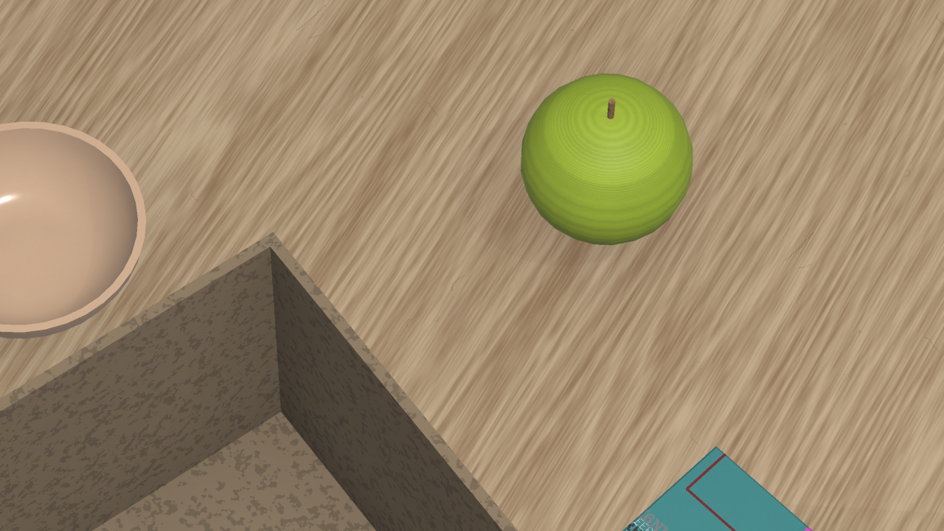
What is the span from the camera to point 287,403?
4.150 ft

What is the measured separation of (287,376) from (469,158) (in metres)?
0.138

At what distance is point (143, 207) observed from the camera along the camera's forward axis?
4.237ft

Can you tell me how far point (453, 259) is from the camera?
51.81 inches

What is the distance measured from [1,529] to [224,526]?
0.087 meters

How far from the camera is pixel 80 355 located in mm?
1156

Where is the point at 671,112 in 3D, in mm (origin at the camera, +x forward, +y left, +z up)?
(1292, -73, 56)

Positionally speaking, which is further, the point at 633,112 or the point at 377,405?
the point at 633,112

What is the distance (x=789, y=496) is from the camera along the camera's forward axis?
126.8 cm

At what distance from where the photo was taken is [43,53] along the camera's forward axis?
4.460 ft

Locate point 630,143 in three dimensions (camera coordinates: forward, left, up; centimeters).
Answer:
(127.6, -5.7, 4.4)

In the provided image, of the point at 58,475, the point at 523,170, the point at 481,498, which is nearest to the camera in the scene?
the point at 481,498

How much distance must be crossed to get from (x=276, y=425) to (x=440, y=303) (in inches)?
3.11

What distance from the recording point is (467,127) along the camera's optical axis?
1345mm

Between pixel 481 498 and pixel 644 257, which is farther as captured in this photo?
pixel 644 257

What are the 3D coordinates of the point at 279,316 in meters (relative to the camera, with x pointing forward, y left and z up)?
(1.214, 0.066, -0.018)

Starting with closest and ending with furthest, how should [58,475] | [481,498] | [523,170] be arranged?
[481,498], [58,475], [523,170]

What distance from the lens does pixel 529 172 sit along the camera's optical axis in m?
1.292

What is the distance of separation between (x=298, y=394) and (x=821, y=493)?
0.191 m

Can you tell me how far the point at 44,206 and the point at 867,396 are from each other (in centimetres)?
31.3

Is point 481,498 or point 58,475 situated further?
point 58,475

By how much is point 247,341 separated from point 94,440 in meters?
0.063

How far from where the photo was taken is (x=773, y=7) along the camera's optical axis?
4.513 ft
